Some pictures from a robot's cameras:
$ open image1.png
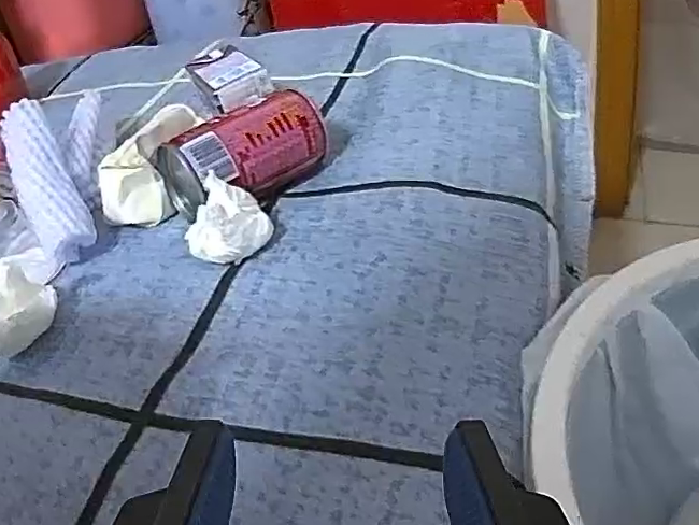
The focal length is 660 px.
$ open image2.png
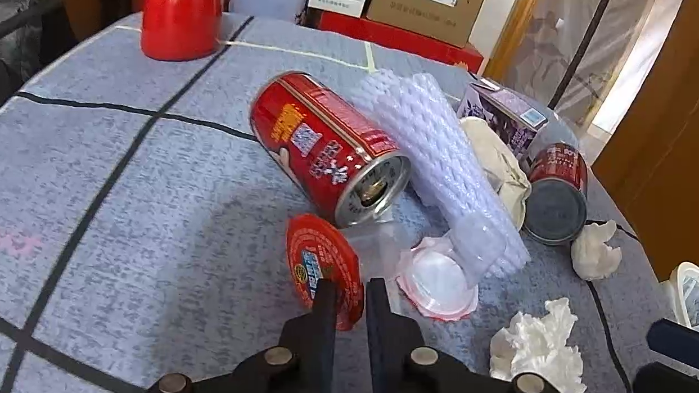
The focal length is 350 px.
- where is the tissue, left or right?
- Right.
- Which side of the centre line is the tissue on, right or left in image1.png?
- Left.
